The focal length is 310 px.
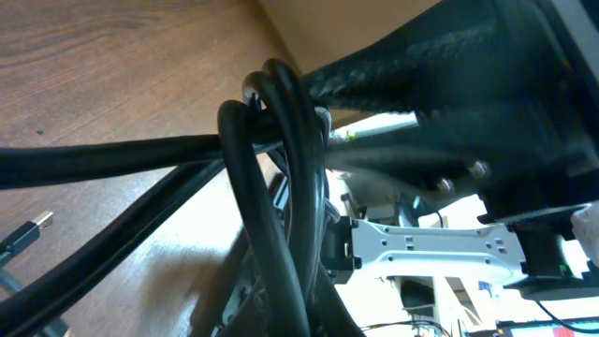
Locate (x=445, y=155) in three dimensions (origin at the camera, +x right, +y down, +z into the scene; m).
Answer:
(0.055, -0.005, 0.114)

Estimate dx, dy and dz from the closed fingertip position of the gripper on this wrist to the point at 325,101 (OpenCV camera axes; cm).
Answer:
(1.0, -5.9, 1.8)

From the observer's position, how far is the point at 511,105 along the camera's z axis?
10.1 cm

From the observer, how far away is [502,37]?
3.87 inches

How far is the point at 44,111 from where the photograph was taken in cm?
28.8

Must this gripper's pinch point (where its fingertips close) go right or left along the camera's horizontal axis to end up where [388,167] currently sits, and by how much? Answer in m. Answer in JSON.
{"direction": "right", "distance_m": 0.038}

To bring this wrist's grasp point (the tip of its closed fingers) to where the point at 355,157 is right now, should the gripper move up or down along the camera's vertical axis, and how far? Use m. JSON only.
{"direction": "up", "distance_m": 0.038}

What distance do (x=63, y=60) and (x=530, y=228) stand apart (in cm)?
55.6

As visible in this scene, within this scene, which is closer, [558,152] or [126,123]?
[558,152]

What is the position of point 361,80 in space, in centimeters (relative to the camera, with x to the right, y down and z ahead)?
(2.2, -3.1, 10.7)

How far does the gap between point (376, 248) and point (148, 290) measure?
0.255 metres

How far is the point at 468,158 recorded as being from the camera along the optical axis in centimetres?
11.6

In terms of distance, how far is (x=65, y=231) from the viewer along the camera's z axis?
273 mm

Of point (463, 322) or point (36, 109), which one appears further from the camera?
point (463, 322)

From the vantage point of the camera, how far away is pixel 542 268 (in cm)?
33.3

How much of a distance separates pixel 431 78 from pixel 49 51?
376mm

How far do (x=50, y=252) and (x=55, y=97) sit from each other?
0.497ft

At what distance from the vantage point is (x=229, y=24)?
60.2cm

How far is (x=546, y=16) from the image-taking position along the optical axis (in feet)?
0.305

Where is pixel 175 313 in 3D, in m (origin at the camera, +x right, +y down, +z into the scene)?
(-0.139, 0.161, 0.337)

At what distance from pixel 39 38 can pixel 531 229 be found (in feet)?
1.890

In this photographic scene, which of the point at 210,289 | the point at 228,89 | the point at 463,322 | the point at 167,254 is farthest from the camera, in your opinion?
the point at 463,322

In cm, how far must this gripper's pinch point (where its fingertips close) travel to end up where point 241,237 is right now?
37.9

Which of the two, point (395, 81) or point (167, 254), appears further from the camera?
point (167, 254)

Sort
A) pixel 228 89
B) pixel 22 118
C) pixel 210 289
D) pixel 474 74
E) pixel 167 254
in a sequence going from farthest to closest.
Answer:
pixel 228 89 → pixel 210 289 → pixel 167 254 → pixel 22 118 → pixel 474 74

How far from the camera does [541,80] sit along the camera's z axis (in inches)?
3.82

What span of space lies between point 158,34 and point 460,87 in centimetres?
45.7
